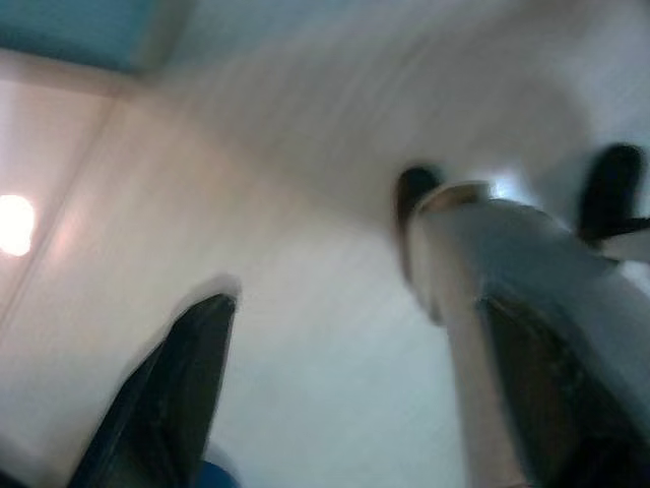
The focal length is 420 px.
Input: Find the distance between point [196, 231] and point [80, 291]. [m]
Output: About 0.244 metres, straight-line.
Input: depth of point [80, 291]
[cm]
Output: Its depth is about 70.3 centimetres.
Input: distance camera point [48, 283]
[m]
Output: Its depth is about 0.708 metres.
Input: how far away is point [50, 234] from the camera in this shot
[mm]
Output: Looks like 684 millimetres.
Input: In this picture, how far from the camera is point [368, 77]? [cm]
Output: 57.2 centimetres, roughly.
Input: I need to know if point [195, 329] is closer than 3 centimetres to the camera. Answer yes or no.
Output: No.
